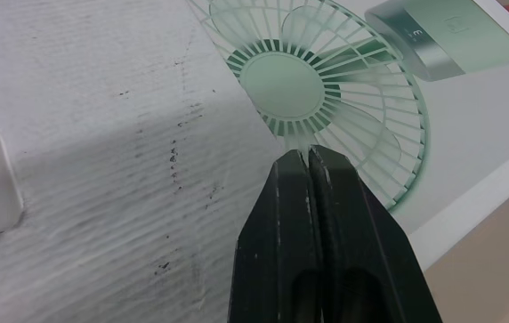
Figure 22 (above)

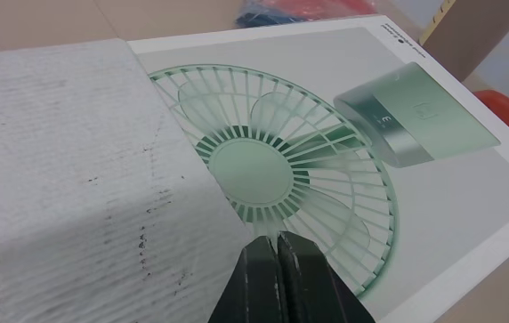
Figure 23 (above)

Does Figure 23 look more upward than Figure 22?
yes
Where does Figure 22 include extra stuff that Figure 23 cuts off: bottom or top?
bottom
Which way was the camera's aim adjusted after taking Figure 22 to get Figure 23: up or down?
up
